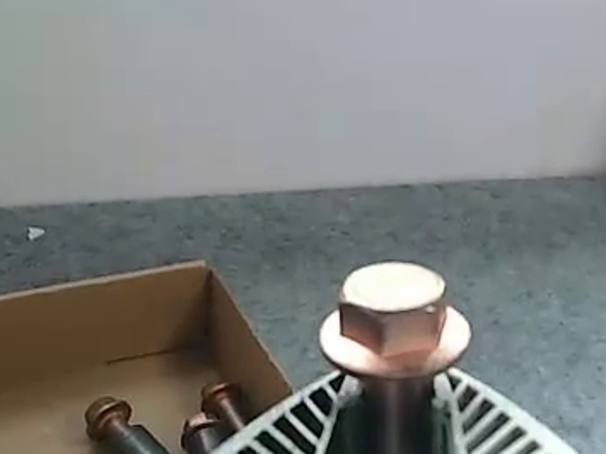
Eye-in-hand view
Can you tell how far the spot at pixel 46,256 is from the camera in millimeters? 457
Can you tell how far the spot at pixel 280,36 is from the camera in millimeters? 495
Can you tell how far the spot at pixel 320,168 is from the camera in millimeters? 558
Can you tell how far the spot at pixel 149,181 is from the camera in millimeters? 519
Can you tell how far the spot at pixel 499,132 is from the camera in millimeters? 594
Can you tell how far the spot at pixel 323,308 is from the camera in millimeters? 448
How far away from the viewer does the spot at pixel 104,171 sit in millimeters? 505
